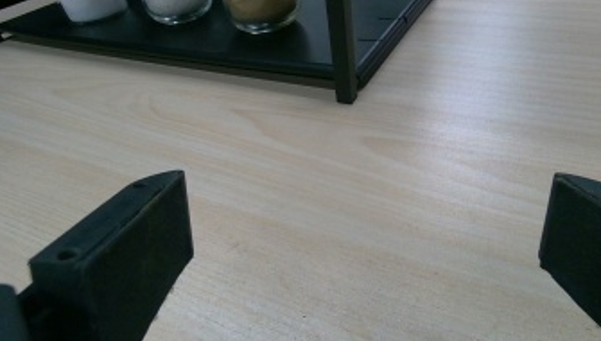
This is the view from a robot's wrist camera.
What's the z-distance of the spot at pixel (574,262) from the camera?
3.0 inches
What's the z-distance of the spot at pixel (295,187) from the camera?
7.3 inches
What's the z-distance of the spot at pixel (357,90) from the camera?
9.5 inches
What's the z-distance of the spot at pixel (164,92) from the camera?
10.9 inches
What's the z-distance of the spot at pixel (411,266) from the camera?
5.6 inches
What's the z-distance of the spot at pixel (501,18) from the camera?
11.5 inches
